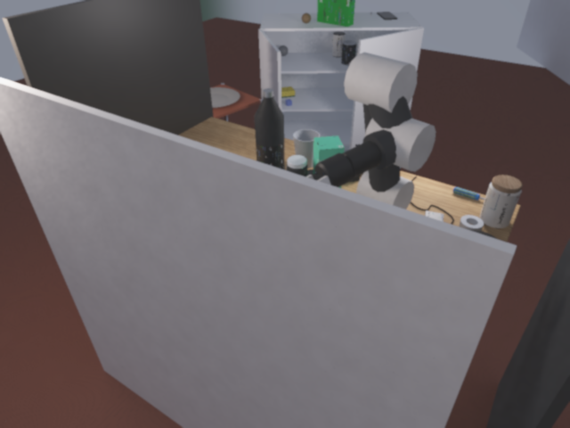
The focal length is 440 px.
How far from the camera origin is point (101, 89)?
1366mm

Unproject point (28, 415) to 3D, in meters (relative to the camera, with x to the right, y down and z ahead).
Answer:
(-0.973, 0.764, 1.663)

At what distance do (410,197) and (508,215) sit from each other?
275 mm

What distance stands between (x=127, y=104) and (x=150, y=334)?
753 mm

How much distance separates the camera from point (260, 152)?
132.6 cm

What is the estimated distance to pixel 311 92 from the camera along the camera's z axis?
101.01 inches

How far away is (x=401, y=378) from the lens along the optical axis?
77.4 centimetres

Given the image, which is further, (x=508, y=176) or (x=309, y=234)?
(x=508, y=176)

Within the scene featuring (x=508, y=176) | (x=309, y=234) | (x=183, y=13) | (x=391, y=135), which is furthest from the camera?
(x=183, y=13)

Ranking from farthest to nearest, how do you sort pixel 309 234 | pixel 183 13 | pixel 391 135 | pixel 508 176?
pixel 183 13 → pixel 508 176 → pixel 391 135 → pixel 309 234

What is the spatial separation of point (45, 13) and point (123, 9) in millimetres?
251

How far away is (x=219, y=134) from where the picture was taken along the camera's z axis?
5.640 feet

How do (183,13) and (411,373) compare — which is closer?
(411,373)

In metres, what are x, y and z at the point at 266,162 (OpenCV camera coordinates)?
(-0.056, -0.156, 1.335)

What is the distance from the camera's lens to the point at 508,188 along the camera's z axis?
3.770 ft

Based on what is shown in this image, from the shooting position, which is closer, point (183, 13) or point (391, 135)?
point (391, 135)

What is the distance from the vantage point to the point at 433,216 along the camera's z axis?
1214 millimetres

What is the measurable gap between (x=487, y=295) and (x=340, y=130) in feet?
6.98

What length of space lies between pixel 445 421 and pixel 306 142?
0.91m

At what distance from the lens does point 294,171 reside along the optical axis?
124.7 centimetres

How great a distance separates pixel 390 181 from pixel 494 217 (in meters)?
0.34

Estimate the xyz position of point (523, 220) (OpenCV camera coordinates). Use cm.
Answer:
(140.8, 3.9, 259.4)

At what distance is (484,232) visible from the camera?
117.7 cm
